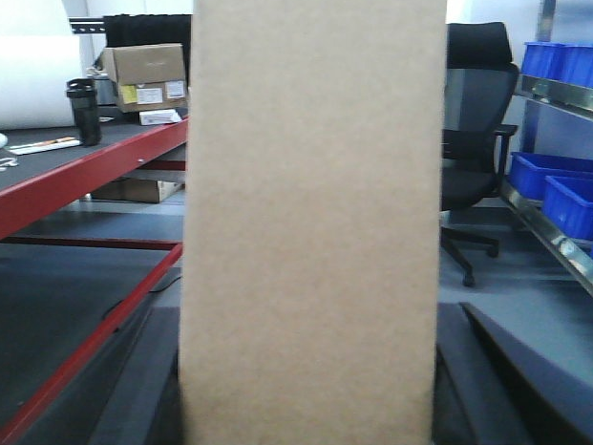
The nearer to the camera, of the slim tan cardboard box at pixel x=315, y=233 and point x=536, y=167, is the slim tan cardboard box at pixel x=315, y=233.
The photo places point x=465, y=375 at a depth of 0.08 meters.
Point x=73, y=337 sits 1.85 meters from the camera.
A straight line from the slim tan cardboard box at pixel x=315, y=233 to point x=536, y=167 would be 2.35 meters long.
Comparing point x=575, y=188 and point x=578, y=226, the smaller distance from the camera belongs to point x=578, y=226.
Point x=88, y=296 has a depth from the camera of 2.19 meters.
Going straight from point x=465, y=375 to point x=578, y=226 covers 1.85 meters.
